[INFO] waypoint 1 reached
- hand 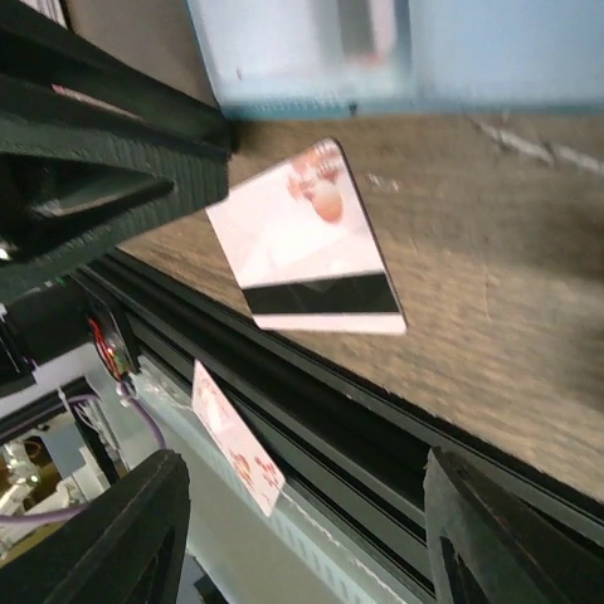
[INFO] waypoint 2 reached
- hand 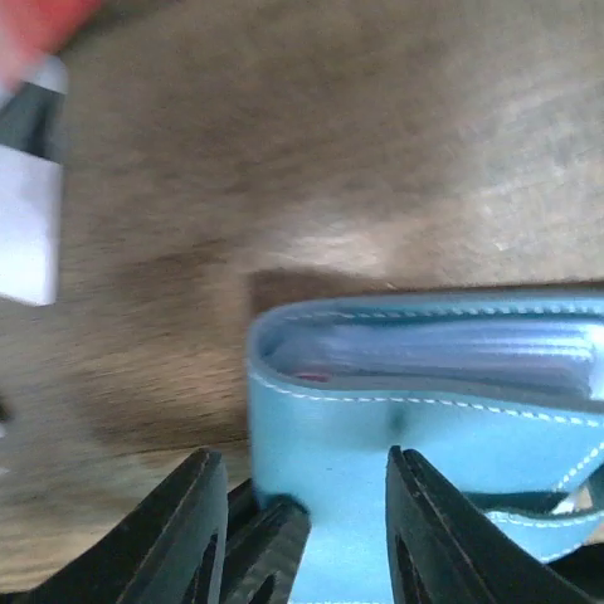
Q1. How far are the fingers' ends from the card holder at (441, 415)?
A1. 0.029 m.

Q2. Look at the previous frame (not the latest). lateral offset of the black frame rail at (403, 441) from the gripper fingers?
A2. 0.033 m to the right.

